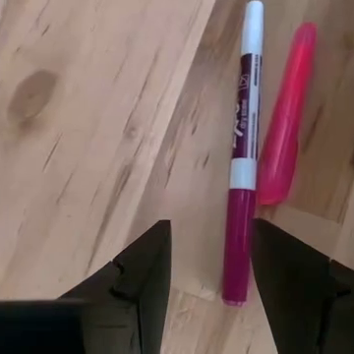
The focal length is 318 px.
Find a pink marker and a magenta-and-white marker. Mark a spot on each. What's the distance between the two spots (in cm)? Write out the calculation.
Pink marker: pixel (285, 112), depth ≈ 13.8 cm
Magenta-and-white marker: pixel (238, 168), depth ≈ 13.3 cm
Gap across the image ≈ 3.3 cm
Depth gap = 13.8 − 13.3 = 0.5 cm
Distance = √(gap across the image² + depth gap²) = √(3.3² + 0.5²) = 3.3 cm
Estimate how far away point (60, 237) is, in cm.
13.8
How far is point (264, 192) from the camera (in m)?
0.13
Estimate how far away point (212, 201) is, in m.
0.14
